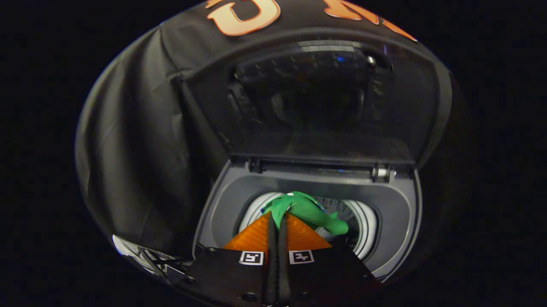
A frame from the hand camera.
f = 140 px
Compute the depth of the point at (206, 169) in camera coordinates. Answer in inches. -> Around 25.1 in.
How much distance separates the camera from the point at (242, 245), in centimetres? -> Close to 7.2 cm.
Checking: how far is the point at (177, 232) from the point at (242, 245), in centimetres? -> It comes to 49.1 cm.
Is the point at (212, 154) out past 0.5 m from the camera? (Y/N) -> Y.
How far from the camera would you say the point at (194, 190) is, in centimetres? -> Maybe 51.8 cm.
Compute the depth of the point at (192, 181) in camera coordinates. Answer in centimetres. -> Depth: 52.6 cm.
